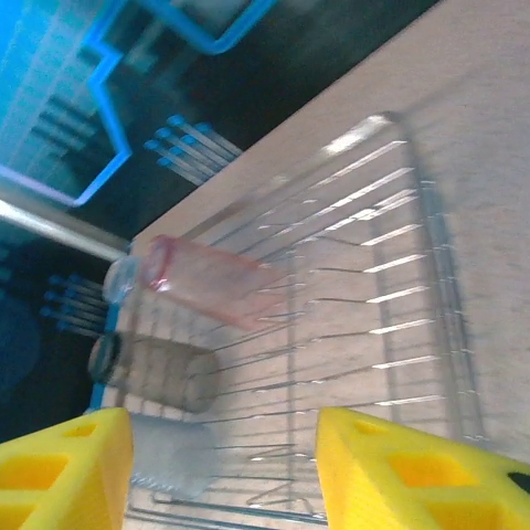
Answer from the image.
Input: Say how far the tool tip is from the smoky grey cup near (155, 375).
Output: approx. 16.0 inches
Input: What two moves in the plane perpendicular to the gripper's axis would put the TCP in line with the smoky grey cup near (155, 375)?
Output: left: 2.8 inches; down: 9.8 inches
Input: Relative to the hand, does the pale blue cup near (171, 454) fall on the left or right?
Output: left
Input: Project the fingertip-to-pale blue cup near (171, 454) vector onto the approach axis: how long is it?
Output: approx. 10.0 inches
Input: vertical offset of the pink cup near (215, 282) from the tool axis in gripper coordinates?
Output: down: 5.8 inches
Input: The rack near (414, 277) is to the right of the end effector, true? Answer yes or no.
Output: yes
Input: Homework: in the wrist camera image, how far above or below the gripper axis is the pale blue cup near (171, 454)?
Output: down: 12.0 inches
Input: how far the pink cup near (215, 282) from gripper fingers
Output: approx. 14.8 inches
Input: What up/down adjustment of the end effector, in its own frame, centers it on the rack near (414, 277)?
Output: down: 4.3 inches
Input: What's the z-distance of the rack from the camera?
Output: approx. 15.5 inches
